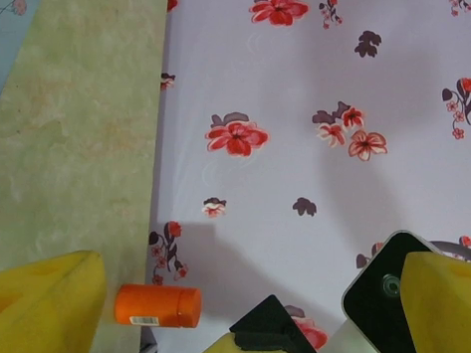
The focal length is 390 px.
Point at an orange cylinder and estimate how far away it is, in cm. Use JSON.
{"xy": [142, 304], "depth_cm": 52.5}
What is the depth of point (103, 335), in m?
0.506
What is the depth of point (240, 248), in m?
0.703
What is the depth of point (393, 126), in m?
0.721
